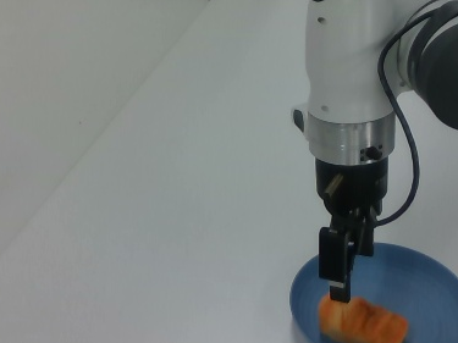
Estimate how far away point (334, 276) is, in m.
0.775
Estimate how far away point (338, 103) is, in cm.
71.0
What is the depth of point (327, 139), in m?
0.733
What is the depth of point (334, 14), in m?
0.671
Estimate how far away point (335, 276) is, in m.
0.774
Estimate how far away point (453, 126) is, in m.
0.661
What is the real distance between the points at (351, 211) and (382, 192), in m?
0.039
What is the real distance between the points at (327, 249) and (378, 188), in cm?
8.1
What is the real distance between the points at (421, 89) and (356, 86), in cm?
6.0
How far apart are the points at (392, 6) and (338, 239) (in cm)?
23.5
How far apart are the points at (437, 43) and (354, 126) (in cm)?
11.2
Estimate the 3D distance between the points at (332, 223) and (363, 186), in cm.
5.6
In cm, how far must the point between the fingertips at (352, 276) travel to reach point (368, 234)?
5.3
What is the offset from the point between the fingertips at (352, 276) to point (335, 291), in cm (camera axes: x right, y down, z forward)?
-2.9, 0.8, -5.2
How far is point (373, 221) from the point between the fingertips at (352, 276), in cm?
7.0
